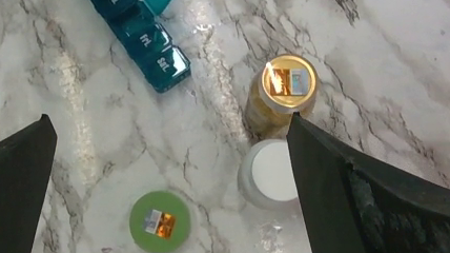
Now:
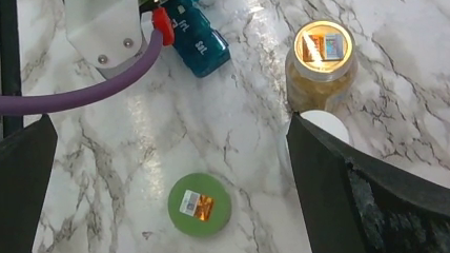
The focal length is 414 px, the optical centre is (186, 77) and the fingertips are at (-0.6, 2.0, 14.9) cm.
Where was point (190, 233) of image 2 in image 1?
[151, 249]
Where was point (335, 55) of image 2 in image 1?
[300, 90]
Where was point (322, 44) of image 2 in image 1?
[288, 79]
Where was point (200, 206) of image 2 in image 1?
[161, 223]
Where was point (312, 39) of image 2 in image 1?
[279, 74]
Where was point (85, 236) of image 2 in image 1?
out of view
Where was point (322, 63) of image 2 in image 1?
[287, 98]
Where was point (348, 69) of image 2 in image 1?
[310, 102]
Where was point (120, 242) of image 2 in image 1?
out of view
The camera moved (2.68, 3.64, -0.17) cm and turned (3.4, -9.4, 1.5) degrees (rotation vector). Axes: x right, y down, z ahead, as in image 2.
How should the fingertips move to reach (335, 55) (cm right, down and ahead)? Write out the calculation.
Match in image 1: (300, 90)
Lens distortion: small
Without the rotation = (300, 90) rotated by (-3.4, 9.4, -1.5) degrees = (378, 112)
Disparity in y = 112 - 55 = 57 px
Pixels from centre = 112 - 77 = 35 px
Depth = (focal length * move down - pixels from centre * move ahead) / disparity = (414 * 3.64 - 35 * (-0.17)) / 57 = (1506.96 - (-5.95)) / 57 = 1512.91 / 57 = 26.5 cm
Right of the camera = (x - centre x) * depth / focal length = (335 - 186) * 26.5 / 414 = 9.5 cm
Down from the camera = (y - centre y) * depth / focal length = (55 - 77) * 26.5 / 414 = -1.4 cm
From the fingertips = (right, down, depth) - fingertips = (9.5, -1.4, 26.5) - (-0.6, 2.0, 14.9) = (10.1, -3.4, 11.6) cm
Would closing now pinch that exact spot? no
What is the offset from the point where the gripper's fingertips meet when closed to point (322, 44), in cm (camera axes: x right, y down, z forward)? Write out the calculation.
Match in image 1: (288, 79)
Lens distortion: small
Without the rotation = (288, 79) rotated by (-3.4, 9.4, -1.5) degrees = (364, 101)
Disparity in y = 101 - 44 = 57 px
Pixels from centre = 101 - 77 = 24 px
Depth = (focal length * move down - pixels from centre * move ahead) / disparity = (414 * 3.64 - 24 * (-0.17)) / 57 = (1506.96 - (-4.08)) / 57 = 1511.04 / 57 = 26.5 cm
Right of the camera = (x - centre x) * depth / focal length = (322 - 186) * 26.5 / 414 = 8.7 cm
Down from the camera = (y - centre y) * depth / focal length = (44 - 77) * 26.5 / 414 = -2.1 cm
From the fingertips = (right, down, depth) - fingertips = (8.7, -2.1, 26.5) - (-0.6, 2.0, 14.9) = (9.3, -4.1, 11.6) cm
Would closing now pinch that exact spot? no
